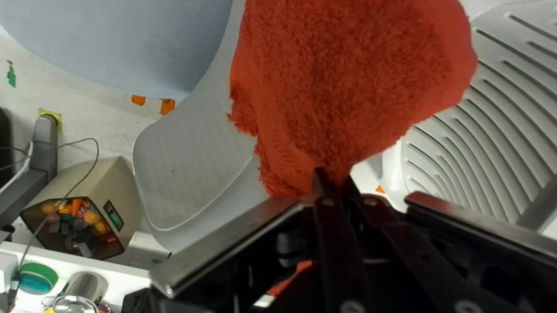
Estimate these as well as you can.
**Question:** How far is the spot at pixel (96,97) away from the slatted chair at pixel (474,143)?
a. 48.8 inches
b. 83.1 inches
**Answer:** a

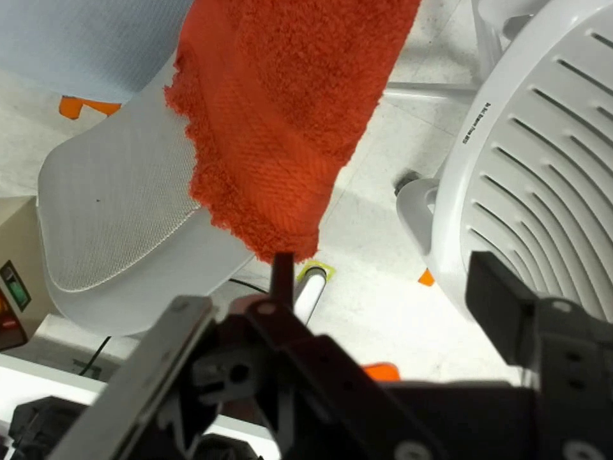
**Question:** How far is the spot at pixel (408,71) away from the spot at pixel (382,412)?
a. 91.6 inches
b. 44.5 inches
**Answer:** b

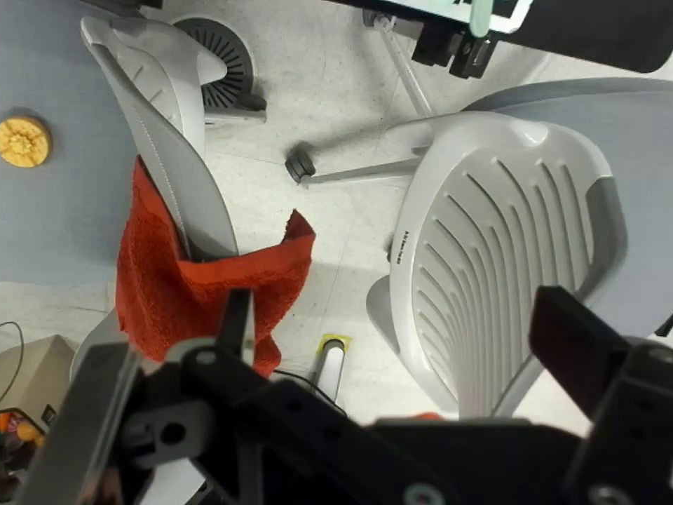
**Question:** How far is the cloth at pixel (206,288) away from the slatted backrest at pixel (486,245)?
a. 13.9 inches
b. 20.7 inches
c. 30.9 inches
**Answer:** a

